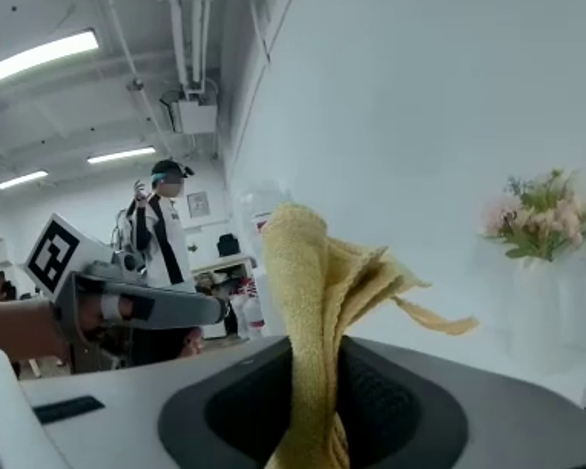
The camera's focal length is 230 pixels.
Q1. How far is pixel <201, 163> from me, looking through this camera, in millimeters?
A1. About 4935 mm.

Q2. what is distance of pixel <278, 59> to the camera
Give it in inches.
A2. Somewhere near 44.7 in.

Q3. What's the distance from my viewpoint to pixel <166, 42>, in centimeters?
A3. Somewhere near 211.5 cm.

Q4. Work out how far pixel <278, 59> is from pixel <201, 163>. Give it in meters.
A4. About 4.304 m.

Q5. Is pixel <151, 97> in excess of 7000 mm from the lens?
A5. no

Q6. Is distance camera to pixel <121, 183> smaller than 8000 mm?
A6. yes

